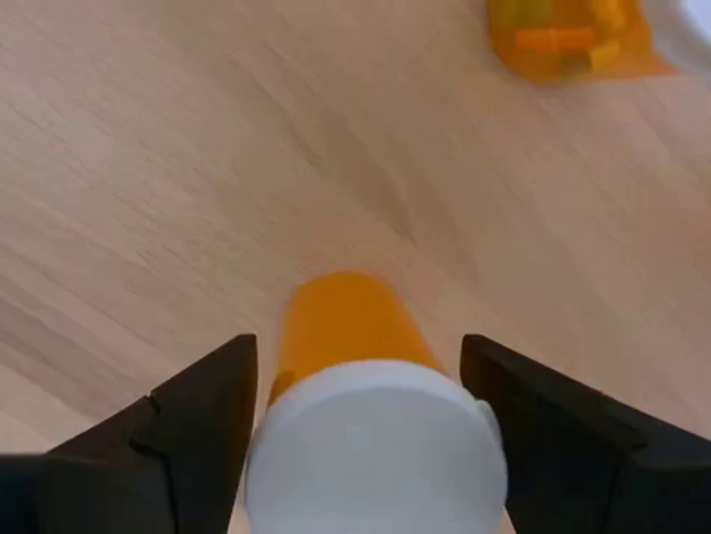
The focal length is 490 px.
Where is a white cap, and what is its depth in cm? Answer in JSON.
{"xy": [376, 460], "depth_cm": 7.5}
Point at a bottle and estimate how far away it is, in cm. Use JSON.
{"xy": [565, 39], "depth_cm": 10.7}
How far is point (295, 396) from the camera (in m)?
0.076
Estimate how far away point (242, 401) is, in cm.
8.9
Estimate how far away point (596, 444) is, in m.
0.063
